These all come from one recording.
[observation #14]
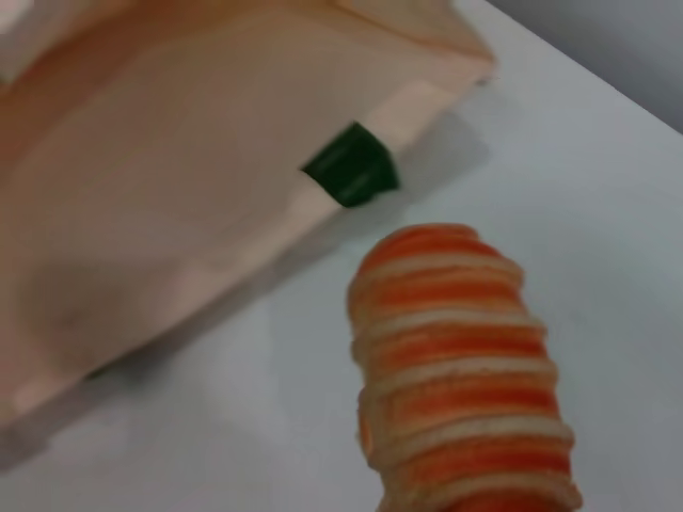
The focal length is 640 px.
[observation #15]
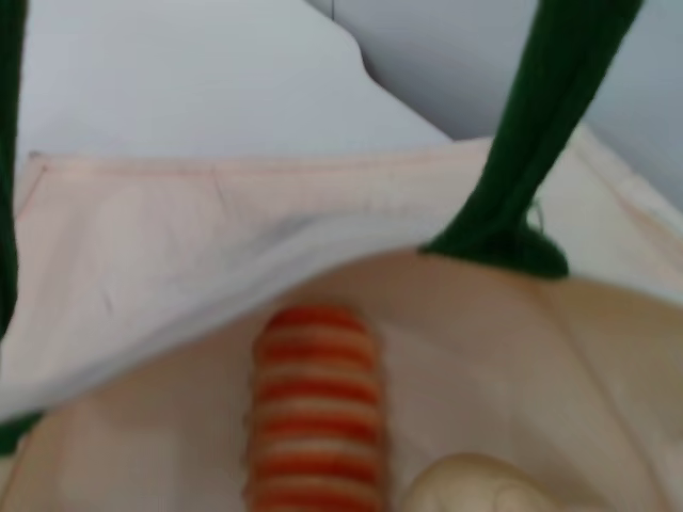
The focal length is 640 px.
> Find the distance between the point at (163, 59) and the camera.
about 510 mm
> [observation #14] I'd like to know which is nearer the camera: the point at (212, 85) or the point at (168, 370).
the point at (168, 370)
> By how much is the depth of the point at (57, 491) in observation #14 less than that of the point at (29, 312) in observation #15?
61 mm
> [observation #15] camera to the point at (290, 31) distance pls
about 533 mm
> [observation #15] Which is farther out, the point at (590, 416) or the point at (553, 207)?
the point at (553, 207)
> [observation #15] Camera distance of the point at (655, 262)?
about 370 mm
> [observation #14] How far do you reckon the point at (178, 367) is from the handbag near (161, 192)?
about 92 mm
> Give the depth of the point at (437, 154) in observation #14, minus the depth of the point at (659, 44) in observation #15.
55 mm
